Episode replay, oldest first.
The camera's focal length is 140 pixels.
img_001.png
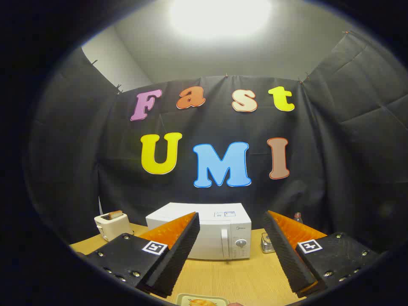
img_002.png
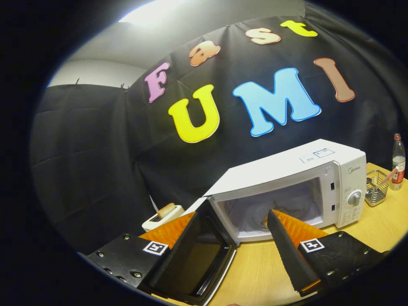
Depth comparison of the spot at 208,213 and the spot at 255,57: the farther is the spot at 255,57.
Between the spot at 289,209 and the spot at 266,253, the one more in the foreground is the spot at 266,253.
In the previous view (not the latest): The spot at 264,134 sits 81.4cm from the camera.
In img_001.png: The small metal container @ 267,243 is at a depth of 41.5cm.
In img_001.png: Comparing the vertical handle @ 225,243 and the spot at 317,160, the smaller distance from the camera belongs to the vertical handle @ 225,243.
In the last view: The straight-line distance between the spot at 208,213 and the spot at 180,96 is 73.8cm.
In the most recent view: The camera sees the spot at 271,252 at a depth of 24.9cm.
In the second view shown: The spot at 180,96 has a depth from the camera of 76.6cm.
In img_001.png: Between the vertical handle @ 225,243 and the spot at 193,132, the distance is 73.9cm.
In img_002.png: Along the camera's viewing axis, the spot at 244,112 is 60.0cm out.
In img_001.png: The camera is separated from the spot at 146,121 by 98.4cm.
